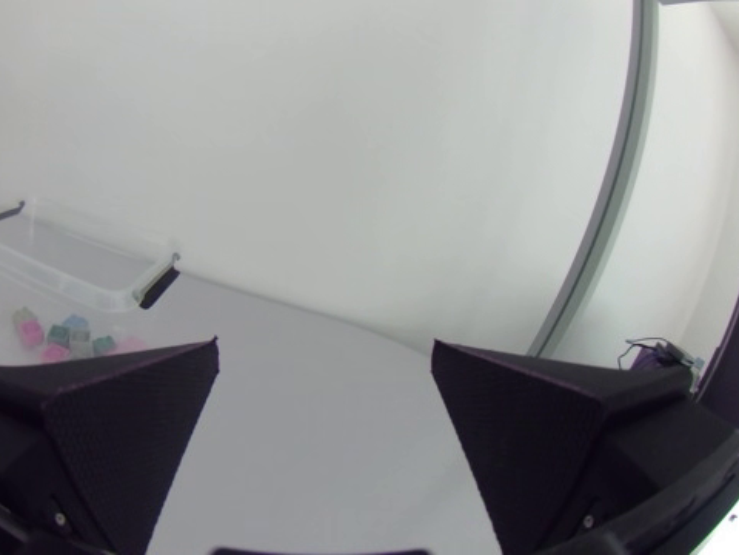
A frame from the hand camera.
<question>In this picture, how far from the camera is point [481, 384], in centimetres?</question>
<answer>About 7.8cm from the camera.</answer>
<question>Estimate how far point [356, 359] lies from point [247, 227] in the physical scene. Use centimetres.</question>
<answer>approx 35.1cm</answer>
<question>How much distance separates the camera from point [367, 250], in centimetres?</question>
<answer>Roughly 76.3cm from the viewpoint.</answer>
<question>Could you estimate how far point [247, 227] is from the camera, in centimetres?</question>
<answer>Somewhere near 69.4cm.</answer>
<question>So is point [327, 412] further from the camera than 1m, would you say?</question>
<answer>No.</answer>
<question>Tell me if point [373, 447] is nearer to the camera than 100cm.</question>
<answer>Yes.</answer>
